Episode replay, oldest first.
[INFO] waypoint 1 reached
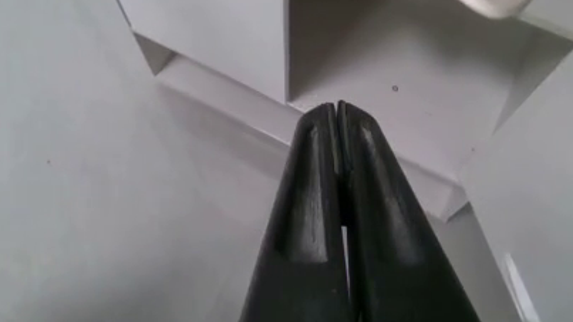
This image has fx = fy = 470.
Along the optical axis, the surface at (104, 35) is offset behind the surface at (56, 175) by 12.8 cm.
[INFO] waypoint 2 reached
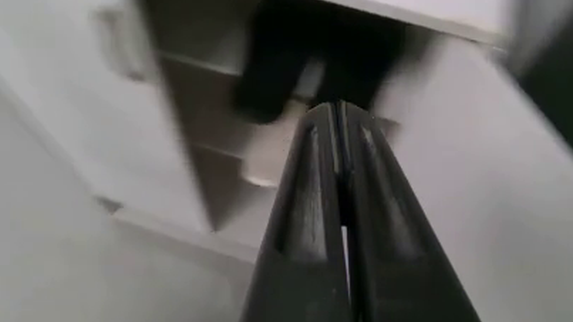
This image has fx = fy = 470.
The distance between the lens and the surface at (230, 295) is 104.1 cm.
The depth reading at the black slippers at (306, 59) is 56.5 cm.
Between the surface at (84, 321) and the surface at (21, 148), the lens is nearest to the surface at (84, 321).
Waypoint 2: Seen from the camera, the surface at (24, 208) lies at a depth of 114.4 cm.
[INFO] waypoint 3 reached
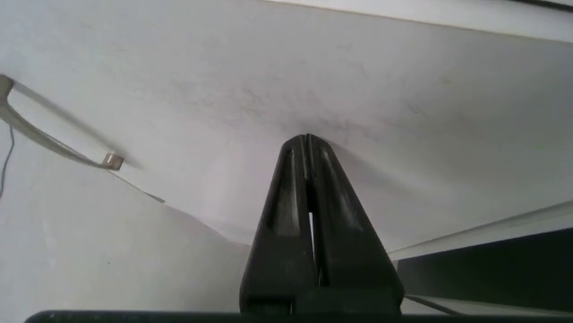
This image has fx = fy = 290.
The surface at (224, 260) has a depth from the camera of 83.3 cm.
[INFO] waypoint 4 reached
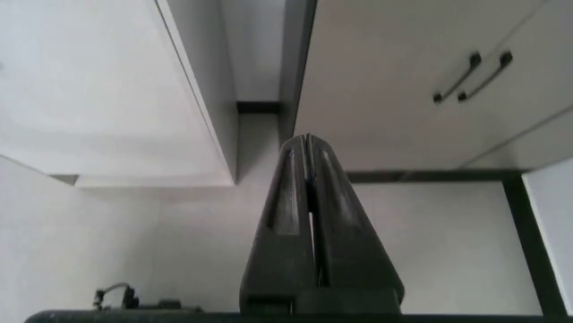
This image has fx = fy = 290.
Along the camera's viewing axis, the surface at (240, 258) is 93.7 cm out.
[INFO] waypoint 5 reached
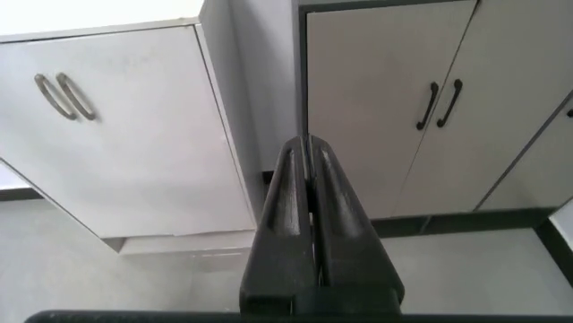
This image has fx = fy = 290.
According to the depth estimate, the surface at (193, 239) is 106.2 cm from the camera.
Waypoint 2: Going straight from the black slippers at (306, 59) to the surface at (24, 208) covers 90.6 cm.
